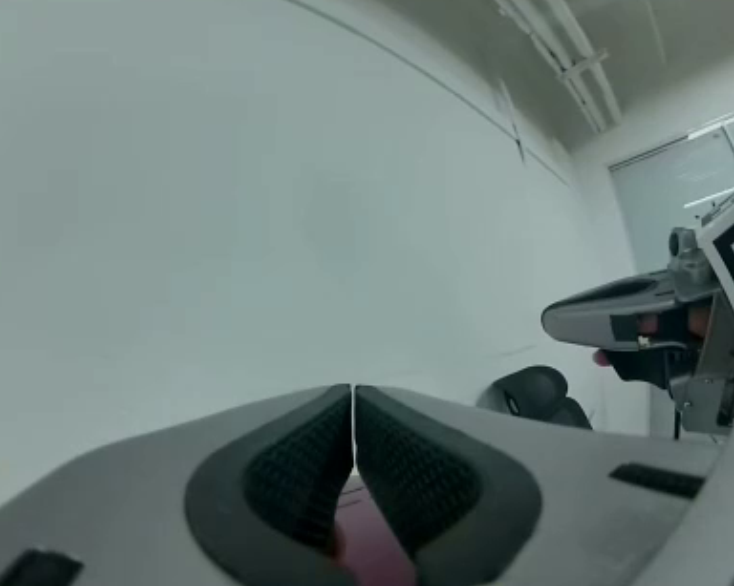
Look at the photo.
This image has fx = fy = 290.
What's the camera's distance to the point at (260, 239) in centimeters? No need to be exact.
51
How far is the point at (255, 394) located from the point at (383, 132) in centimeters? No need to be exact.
75
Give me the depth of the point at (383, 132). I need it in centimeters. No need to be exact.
76
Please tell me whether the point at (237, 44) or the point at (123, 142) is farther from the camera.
point at (237, 44)
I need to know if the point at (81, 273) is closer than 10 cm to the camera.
No
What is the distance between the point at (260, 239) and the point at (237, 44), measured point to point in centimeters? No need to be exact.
52
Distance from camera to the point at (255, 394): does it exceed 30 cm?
Yes
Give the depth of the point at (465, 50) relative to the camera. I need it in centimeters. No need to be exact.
135
